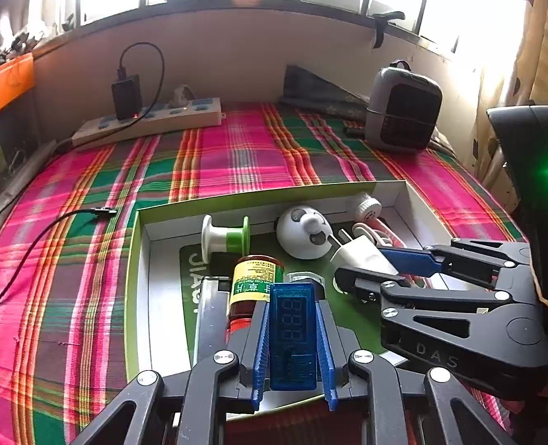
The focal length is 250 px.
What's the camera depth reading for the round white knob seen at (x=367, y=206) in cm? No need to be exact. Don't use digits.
twenty centimetres
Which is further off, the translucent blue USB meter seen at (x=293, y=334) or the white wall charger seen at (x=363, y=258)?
the white wall charger
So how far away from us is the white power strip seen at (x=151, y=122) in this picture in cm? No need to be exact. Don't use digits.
thirty-three centimetres
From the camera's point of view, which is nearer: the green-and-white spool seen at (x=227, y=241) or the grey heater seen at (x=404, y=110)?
the green-and-white spool
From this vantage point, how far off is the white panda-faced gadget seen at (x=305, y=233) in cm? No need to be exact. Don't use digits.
nineteen centimetres
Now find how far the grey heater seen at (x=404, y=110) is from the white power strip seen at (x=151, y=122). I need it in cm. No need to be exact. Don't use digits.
thirty-seven centimetres
